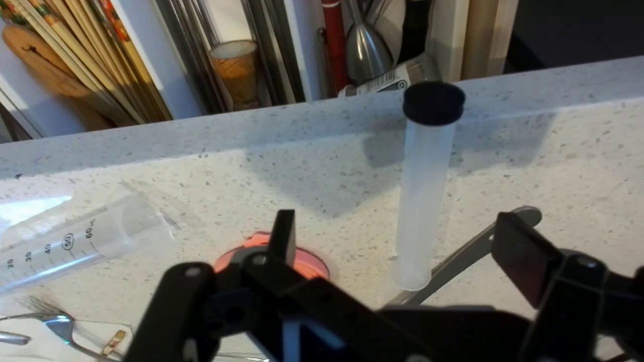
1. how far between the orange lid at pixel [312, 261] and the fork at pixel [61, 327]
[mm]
About 250 mm.
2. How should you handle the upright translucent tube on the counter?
Grip it gently around its middle and keep it upright so that it doesn't tip over or get crushed.
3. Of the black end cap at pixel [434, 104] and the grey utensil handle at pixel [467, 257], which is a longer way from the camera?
The grey utensil handle.
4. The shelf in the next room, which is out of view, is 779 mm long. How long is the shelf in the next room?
The shelf in the next room is 779 mm long.
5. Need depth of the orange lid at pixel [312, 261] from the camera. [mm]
About 275 mm.
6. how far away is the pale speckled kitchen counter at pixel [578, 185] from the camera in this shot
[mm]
About 231 mm.
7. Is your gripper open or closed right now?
It is open.
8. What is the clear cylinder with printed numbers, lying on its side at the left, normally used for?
It is normally used for measuring the volume of liquids.
